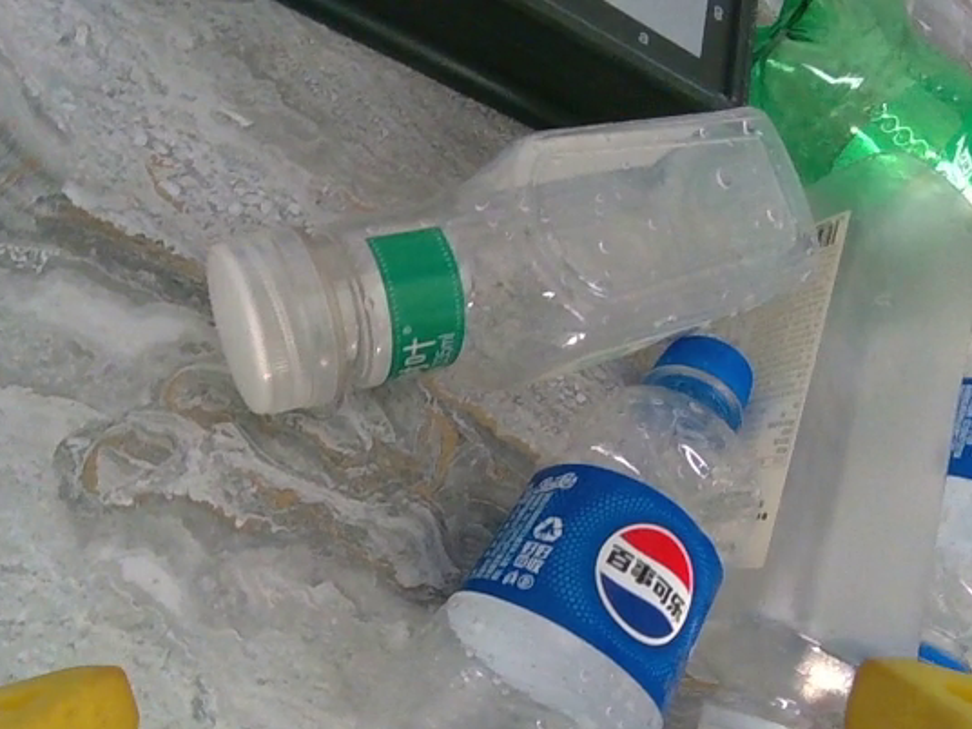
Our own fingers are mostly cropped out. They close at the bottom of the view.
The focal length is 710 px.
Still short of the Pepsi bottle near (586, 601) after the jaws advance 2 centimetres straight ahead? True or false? True.
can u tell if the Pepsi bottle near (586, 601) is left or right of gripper Right.
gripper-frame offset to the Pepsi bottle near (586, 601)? 2.1 centimetres right, then 2.5 centimetres down, then 5.3 centimetres forward.
